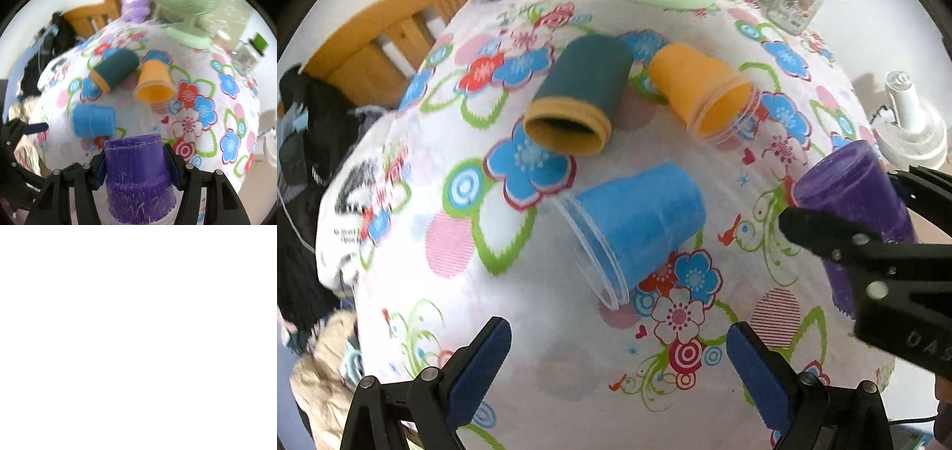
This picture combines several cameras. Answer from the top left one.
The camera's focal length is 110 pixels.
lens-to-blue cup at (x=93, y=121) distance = 6 inches.
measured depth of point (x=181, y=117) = 8 inches.
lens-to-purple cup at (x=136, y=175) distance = 3 inches.
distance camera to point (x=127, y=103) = 9 inches.
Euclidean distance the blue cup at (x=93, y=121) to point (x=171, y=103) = 6 inches.
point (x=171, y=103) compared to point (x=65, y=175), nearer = Point (x=65, y=175).
